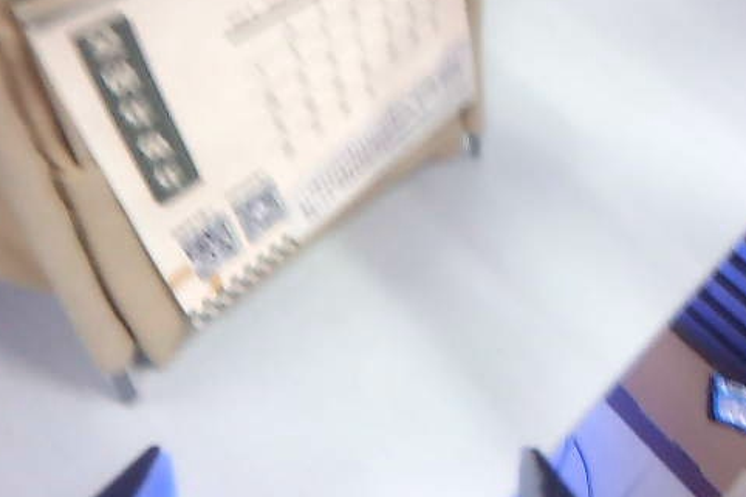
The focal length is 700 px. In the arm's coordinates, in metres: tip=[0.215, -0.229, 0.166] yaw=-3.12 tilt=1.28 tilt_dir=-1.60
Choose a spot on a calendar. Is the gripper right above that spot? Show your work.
Calendar: at (253, 82)
Spot straight below the gripper: below the image
Error right in the image ≈ -0.034 m
Error up in the image ≈ 0.139 m
Image right, in the arm's axes = (cos(yaw), sin(yaw)) = (cos(-3.12), sin(-3.12)) = (-1.000, -0.022)
Image up, in the arm's axes = (-sin(yaw), cos(yaw)) = (0.022, -1.000)
Move = error right · image right + error up · image up = -0.034 · (-1.000, -0.022) + 0.139 · (0.022, -1.000) = (0.037, -0.138) m
Target = tip + move = (0.215, -0.229) + (0.037, -0.138) = (0.252, -0.367) m
Distance to move = √(0.037² + (-0.138)²) = 0.143 m
Lined up (within 0.02 m)? 0.143 ≥ 0.02, so no
